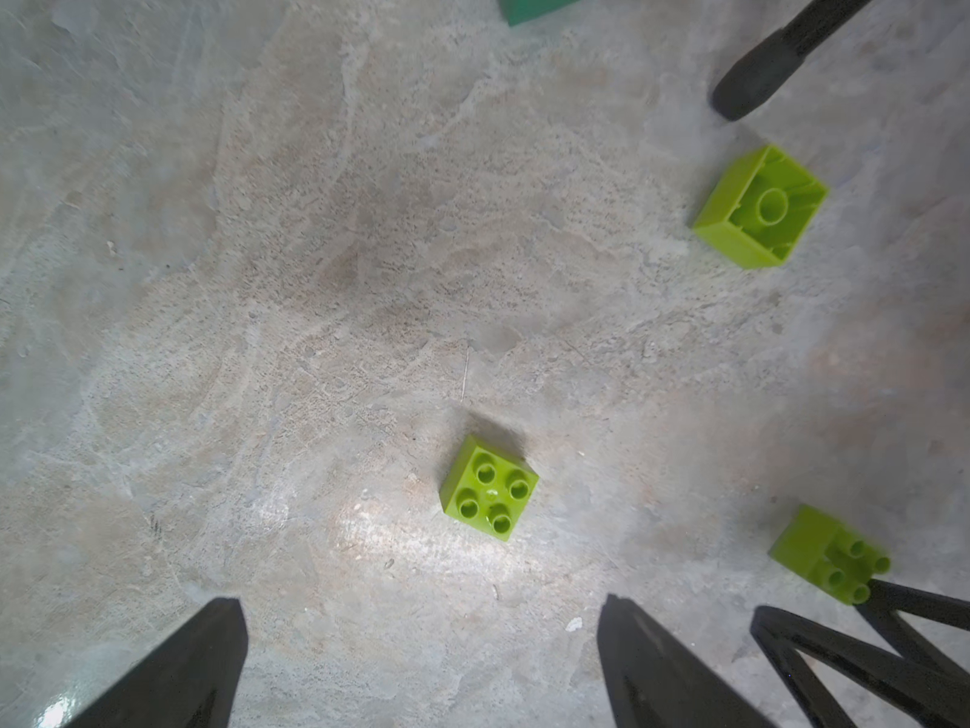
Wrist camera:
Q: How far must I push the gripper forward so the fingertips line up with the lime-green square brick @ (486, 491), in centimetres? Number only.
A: 6.9
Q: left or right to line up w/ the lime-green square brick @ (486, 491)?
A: right
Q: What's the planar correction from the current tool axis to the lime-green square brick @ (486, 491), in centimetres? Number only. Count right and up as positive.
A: 2.6, -2.6
